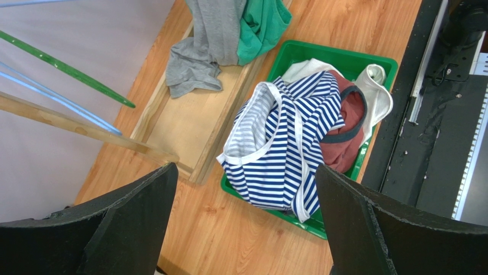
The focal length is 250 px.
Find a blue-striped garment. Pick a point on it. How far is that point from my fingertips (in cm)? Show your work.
Where the fingertips would meet: at (246, 171), depth ≈ 14.9 cm
Blue-striped garment: at (270, 159), depth ≈ 39.0 cm
Forward = object depth − fingertip depth = 39.0 − 14.9 = 24.1 cm
Right of the fingertips ≈ 3.6 cm
Down from the fingertips ≈ 1.2 cm
Total distance = √(forward² + right² + down²) = √(24.1² + 3.6² + 1.2²) = 24.4 cm
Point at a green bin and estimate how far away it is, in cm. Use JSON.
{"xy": [349, 61], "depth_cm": 53.0}
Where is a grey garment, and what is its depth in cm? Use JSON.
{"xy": [204, 50], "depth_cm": 60.3}
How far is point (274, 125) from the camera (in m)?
0.41
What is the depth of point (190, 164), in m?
0.63
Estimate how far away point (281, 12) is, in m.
0.50
